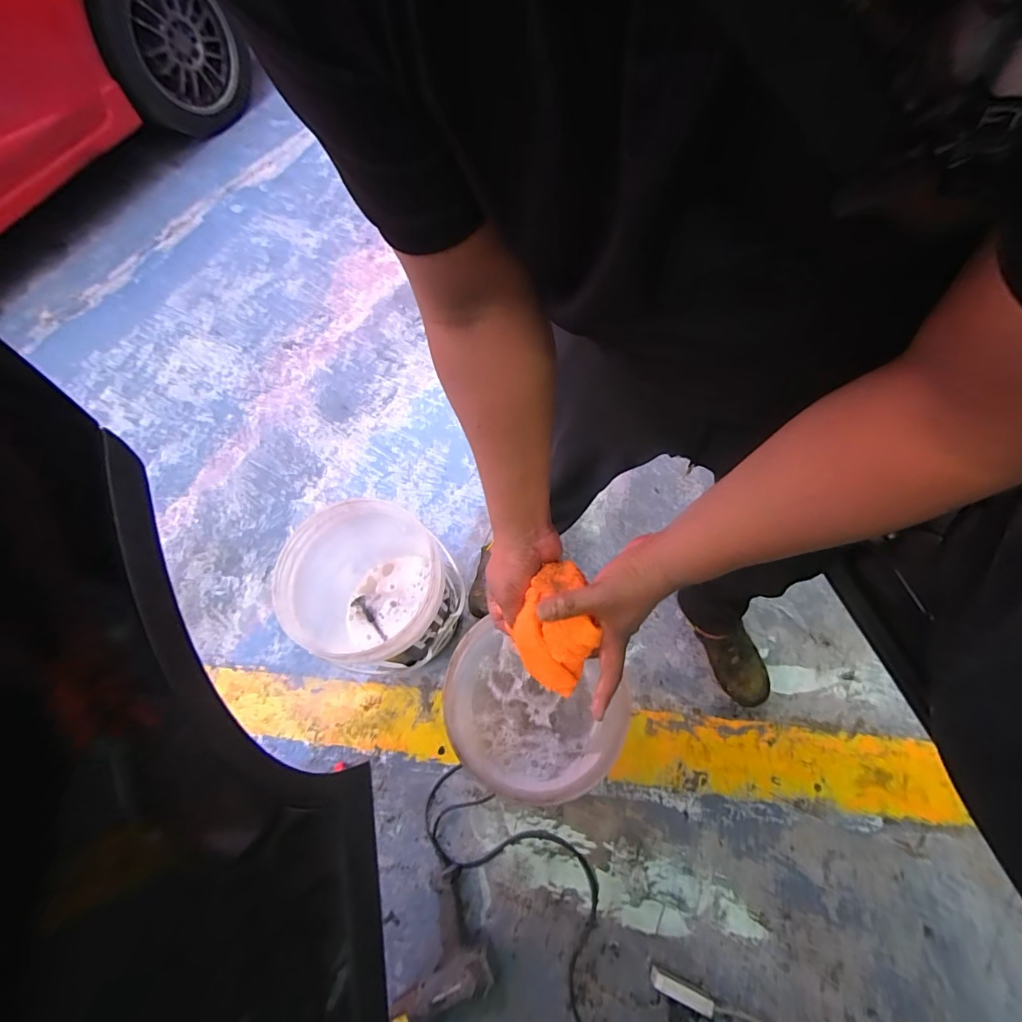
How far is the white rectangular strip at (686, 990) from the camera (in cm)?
85.0
